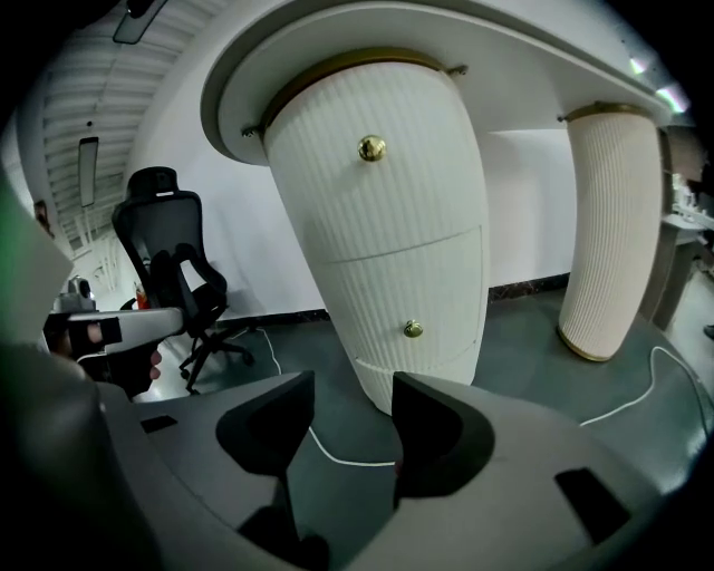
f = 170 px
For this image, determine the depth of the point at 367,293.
~23.4cm

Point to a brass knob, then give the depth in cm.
372,148, 13.0cm

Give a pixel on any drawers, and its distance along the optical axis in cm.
430,291, 20.9cm

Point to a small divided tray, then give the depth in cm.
no small divided tray in view

